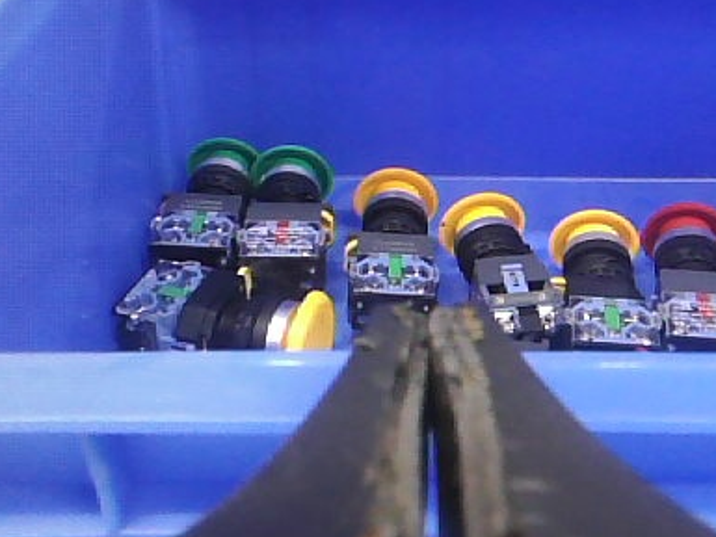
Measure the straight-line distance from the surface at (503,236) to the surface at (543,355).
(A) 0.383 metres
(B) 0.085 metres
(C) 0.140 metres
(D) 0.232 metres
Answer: D
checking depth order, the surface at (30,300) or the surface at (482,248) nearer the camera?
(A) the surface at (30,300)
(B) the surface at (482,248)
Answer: A
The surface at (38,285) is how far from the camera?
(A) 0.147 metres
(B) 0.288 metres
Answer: B
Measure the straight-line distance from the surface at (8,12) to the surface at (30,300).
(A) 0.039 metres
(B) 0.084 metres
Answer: B
